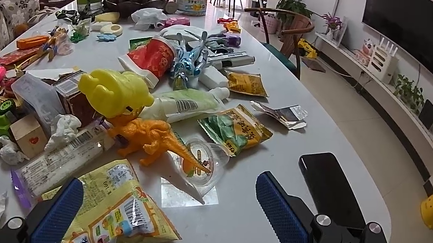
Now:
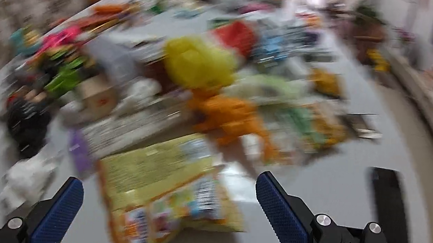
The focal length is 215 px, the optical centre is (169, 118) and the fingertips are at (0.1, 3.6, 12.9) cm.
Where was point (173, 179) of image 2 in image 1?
[104, 204]
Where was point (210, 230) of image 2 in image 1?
out of view
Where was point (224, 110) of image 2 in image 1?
[143, 132]
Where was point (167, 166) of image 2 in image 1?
[98, 192]
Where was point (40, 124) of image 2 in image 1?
out of view
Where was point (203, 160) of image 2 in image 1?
[128, 182]
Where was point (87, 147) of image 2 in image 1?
[27, 186]
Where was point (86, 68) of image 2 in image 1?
[15, 109]
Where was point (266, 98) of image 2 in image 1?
[184, 112]
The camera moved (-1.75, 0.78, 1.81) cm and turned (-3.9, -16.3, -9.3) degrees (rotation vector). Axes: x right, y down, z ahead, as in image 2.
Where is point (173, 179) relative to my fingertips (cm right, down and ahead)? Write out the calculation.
Match in image 1: (104, 204)
Lens distortion: too large to triangulate
Depth ≈ 15.6 cm
Right of the camera ≈ 0.3 cm
Down from the camera ≈ 4.6 cm
Offset = (right, down, depth) - fingertips = (0.3, 4.6, 15.6) - (0.1, 3.6, 12.9) = (0.2, 1.0, 2.7) cm
Would the fingertips close on that exact spot? no
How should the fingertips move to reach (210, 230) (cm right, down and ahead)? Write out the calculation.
Match in image 1: out of view, so can't triangulate
Depth ≈ 13.2 cm
Right of the camera ≈ 2.9 cm
Down from the camera ≈ 7.7 cm
Offset = (right, down, depth) - fingertips = (2.9, 7.7, 13.2) - (0.1, 3.6, 12.9) = (2.8, 4.1, 0.3) cm
Would the fingertips close on that exact spot? no
